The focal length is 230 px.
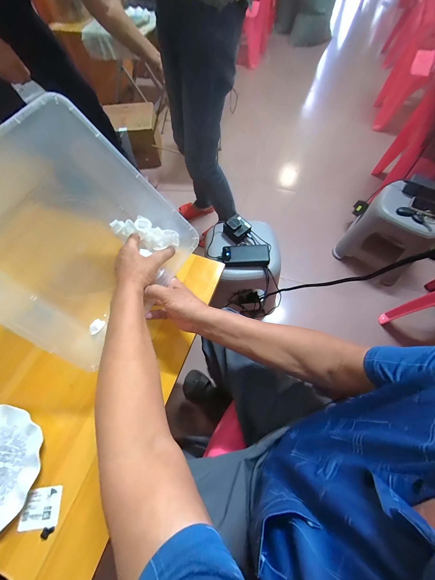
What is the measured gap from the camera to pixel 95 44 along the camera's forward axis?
1.177 metres

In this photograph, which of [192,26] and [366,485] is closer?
[366,485]

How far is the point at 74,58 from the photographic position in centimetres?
141.6

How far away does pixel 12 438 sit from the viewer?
38.9 centimetres

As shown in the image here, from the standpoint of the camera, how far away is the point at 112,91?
156.4 cm

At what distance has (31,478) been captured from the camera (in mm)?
367

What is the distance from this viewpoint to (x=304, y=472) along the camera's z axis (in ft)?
0.970

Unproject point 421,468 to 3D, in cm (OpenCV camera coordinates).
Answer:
(16.8, 14.7, 19.1)

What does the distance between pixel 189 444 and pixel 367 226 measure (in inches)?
41.27

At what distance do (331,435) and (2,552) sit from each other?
502 millimetres

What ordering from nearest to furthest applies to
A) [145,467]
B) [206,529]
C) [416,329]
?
[206,529]
[145,467]
[416,329]

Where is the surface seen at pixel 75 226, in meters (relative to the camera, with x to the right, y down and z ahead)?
(-0.287, -0.128, 0.465)

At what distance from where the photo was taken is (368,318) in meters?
1.086

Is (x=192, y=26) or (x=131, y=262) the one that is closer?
(x=131, y=262)

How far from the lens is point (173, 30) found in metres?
0.550

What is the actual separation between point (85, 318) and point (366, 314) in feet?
3.772

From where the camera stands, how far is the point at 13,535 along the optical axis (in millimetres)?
344

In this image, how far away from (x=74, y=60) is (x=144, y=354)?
202.3cm

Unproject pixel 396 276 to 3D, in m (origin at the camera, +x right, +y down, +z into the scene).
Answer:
(0.864, -0.063, 1.111)

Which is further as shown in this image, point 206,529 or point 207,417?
point 207,417

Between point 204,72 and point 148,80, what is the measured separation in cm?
149.6

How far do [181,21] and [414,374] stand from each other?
0.804 metres

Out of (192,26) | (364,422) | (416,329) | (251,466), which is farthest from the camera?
(416,329)
